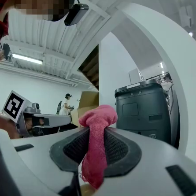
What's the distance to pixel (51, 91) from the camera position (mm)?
Around 2818 mm
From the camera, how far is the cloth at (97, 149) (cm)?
Around 9.4 cm
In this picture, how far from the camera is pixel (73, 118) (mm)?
Around 1122 mm
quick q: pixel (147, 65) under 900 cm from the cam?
Yes
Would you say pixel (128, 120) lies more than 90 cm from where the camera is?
No
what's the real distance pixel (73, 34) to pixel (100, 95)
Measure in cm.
Around 173.1 cm
